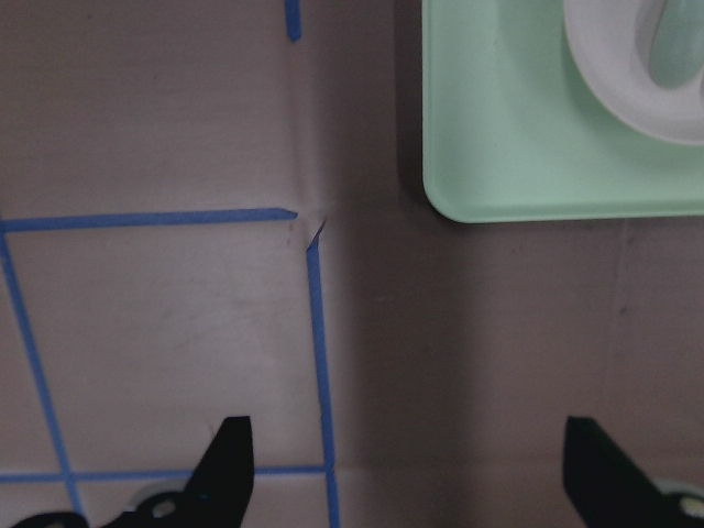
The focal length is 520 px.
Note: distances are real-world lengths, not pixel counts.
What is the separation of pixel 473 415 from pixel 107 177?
1.169 feet

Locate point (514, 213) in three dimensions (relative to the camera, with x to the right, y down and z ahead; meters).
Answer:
(0.116, -0.038, 0.389)

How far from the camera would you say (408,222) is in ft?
1.306

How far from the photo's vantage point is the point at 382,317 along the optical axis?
422mm

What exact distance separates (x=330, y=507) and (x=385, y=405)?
121 millimetres

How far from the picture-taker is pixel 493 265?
0.409 metres

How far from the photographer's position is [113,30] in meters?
0.354

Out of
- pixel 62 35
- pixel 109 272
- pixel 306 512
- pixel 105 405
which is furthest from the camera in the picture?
pixel 306 512

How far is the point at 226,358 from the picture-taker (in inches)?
17.02

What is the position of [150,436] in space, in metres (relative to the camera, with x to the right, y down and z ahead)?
(-0.187, 0.153, 0.456)

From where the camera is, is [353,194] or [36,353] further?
[36,353]

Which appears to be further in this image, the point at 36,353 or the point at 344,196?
the point at 36,353

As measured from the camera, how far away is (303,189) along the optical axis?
1.278 feet

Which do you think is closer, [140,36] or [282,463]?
[140,36]

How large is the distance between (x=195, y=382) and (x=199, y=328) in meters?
0.051

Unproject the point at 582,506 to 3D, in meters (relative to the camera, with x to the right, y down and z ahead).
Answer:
(0.055, 0.061, 0.128)

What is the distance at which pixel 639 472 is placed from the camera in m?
0.109

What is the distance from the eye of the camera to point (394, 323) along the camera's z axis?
0.424 m

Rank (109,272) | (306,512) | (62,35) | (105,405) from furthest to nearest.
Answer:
(306,512) > (105,405) > (109,272) > (62,35)

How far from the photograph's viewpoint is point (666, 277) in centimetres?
41.3

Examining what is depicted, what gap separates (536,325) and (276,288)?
21.5 centimetres

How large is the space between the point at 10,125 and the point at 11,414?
250 millimetres

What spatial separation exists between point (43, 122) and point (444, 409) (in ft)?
1.277
